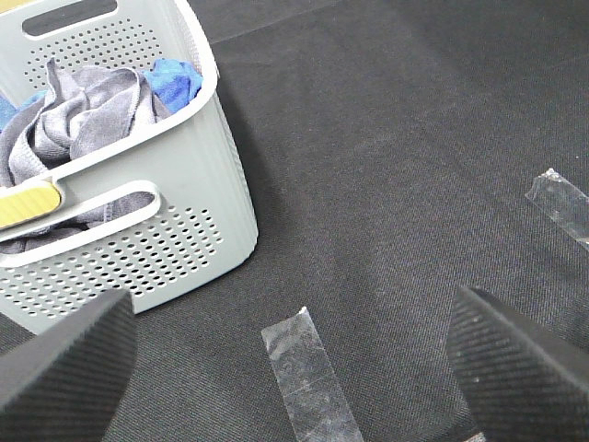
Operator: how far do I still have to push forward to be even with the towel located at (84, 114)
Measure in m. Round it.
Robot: 0.35
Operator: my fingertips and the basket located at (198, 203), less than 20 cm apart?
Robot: no
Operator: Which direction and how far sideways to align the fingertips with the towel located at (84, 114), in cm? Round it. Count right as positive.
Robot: -20
